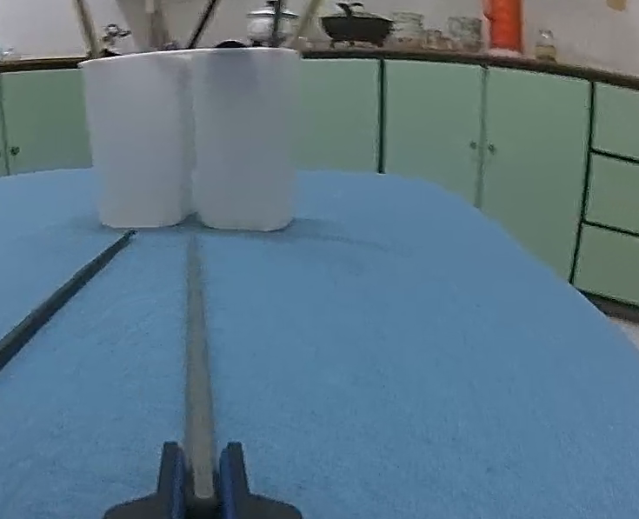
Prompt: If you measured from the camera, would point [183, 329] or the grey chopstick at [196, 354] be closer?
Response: the grey chopstick at [196, 354]

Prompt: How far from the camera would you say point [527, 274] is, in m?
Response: 0.304 m

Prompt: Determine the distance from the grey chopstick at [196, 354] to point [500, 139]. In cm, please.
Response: 167.9 cm

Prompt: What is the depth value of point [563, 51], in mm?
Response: 1934 mm

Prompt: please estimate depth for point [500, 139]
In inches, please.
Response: 65.6 in

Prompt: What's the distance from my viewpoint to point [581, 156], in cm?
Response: 155.6 cm

